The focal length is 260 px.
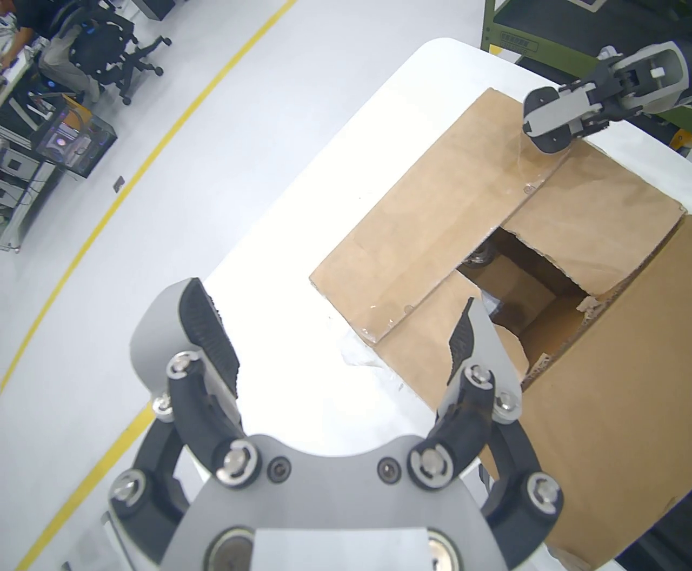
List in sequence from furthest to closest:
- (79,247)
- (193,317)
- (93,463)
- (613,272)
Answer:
(79,247) → (93,463) → (613,272) → (193,317)

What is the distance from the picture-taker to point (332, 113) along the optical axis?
53.21 inches

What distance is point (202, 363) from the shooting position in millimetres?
81

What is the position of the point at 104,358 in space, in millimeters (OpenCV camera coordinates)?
(-1439, 441, 1524)

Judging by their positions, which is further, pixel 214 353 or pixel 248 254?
pixel 248 254

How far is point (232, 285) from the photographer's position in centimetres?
56.1

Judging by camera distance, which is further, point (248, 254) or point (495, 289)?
point (248, 254)

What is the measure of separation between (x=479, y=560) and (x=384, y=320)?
0.23 meters

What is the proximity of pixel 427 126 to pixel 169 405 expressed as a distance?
57.4 cm

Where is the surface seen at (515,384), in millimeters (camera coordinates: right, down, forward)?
(61, 33, 85)

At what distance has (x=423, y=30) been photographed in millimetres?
1285

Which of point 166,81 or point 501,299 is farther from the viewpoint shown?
point 166,81

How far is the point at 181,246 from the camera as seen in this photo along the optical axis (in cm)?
149.7

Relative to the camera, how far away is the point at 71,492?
4.613ft

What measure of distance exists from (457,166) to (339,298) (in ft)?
0.65

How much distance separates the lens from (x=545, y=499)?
0.06 m

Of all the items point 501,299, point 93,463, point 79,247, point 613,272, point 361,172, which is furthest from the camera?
point 79,247

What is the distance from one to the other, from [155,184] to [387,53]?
164.2 cm

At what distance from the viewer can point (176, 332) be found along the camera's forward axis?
8.4cm

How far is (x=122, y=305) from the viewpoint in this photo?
156.1 centimetres

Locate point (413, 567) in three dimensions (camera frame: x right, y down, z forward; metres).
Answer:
(0.016, 0.057, 0.048)

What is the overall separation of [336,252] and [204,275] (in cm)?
129.7

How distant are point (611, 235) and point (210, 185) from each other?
5.723ft
